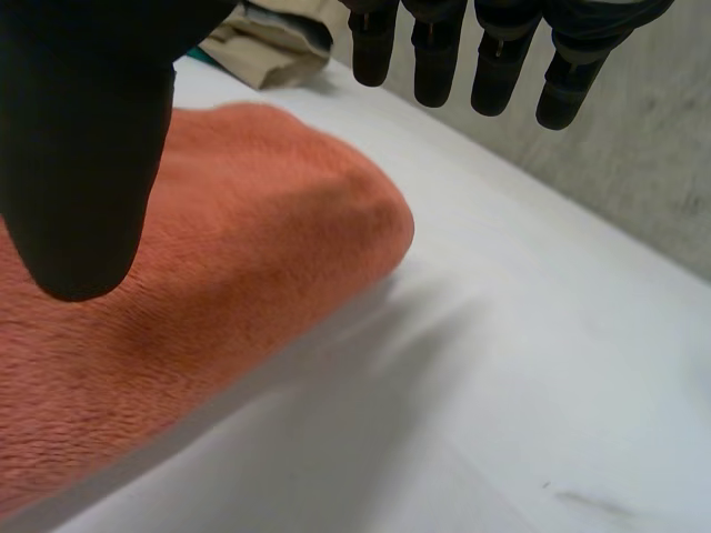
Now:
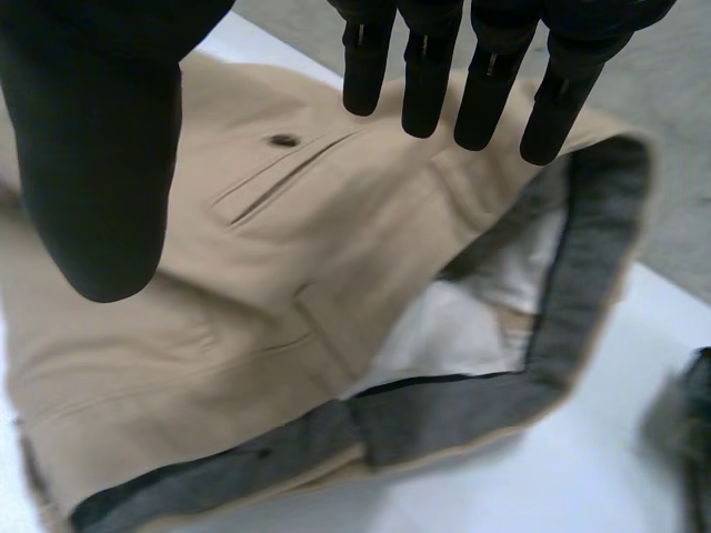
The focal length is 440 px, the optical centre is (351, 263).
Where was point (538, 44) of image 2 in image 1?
[688, 100]
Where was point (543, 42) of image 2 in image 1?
[696, 97]
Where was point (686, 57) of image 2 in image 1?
out of view
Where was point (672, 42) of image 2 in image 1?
out of view
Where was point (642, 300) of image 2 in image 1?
out of view
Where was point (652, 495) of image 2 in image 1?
out of view
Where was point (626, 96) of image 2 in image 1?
out of view
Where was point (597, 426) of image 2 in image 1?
out of view
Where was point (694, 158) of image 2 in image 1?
out of view
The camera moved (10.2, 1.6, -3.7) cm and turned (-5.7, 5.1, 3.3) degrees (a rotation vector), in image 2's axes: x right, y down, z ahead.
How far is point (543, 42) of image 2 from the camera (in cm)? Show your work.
Match in image 1: (696, 97)
Lens distortion: small
With the camera's turn undone = (696, 97) rotated by (5.7, -5.1, -3.3) degrees = (639, 39)
Parallax in x = 639 − 543 = 96 px
Pixels from centre = 639 − 351 = 288 px
Depth = (focal length × move right − pixels from centre × move ahead) ÷ parallax = (440 × 10.2 − 288 × (-3.7)) ÷ 96 = (4488 − (-1065.6)) ÷ 96 = 5553.6 ÷ 96 = 57.9 cm
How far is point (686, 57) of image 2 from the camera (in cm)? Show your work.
Match in image 1: out of view, so can't triangulate
Depth ≈ 50.1 cm
